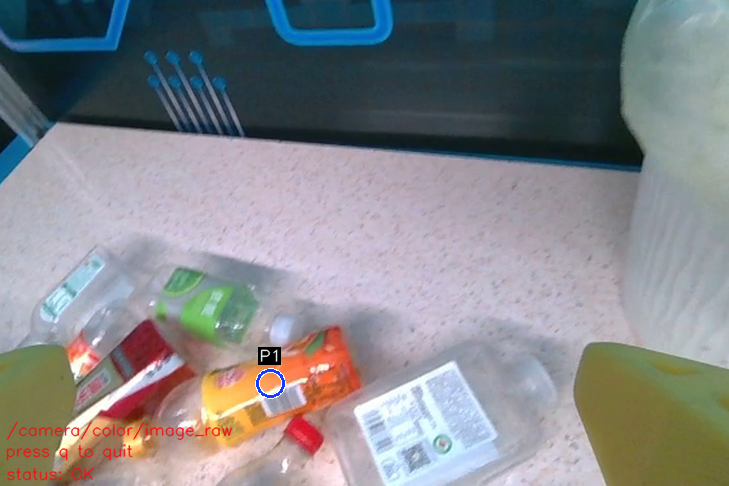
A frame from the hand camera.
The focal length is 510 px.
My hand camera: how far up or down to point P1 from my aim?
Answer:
down 24.9 cm
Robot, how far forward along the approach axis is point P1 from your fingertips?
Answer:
22.0 cm
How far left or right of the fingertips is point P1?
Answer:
left 3.8 cm
